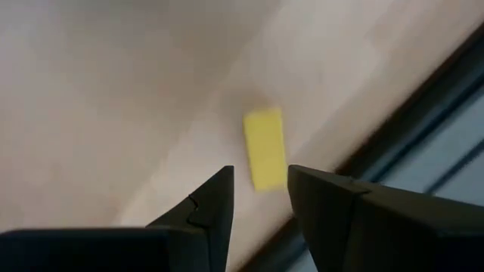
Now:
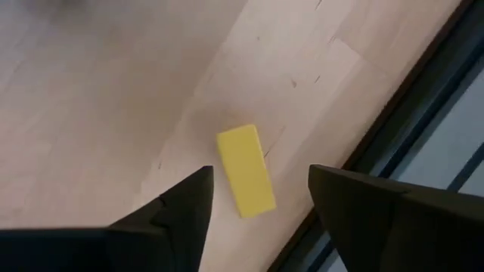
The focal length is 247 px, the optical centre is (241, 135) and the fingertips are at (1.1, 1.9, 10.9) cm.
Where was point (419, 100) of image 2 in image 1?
[429, 107]
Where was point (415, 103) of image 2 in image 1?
[425, 109]
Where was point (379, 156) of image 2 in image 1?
[383, 152]
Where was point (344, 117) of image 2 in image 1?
[359, 112]
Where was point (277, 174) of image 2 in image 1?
[293, 155]
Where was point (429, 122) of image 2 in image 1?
[433, 128]
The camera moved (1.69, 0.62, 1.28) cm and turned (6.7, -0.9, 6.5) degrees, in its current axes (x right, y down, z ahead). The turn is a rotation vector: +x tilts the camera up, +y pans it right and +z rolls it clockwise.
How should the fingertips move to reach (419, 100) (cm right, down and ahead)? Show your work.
Match in image 1: (429, 107)
Lens distortion: small, but the point shifts too little to triangulate reliably
Depth ≈ 14.1 cm
Right of the camera = (x - centre x) × depth / focal length = (419 - 241) × 14.1 / 247 = 10.2 cm
Down from the camera = (y - centre y) × depth / focal length = (100 - 135) × 14.1 / 247 = -2.0 cm
Offset = (right, down, depth) - fingertips = (10.2, -2.0, 14.1) - (1.1, 1.9, 10.9) = (9.1, -3.9, 3.2) cm
Would the fingertips close on that exact spot? no
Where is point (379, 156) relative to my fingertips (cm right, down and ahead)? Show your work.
Match in image 1: (383, 152)
Lens distortion: small, but the point shifts too little to triangulate reliably
Depth ≈ 14.6 cm
Right of the camera = (x - centre x) × depth / focal length = (379 - 241) × 14.6 / 247 = 8.2 cm
Down from the camera = (y - centre y) × depth / focal length = (156 - 135) × 14.6 / 247 = 1.2 cm
Offset = (right, down, depth) - fingertips = (8.2, 1.2, 14.6) - (1.1, 1.9, 10.9) = (7.1, -0.7, 3.7) cm
Would the fingertips close on that exact spot? no
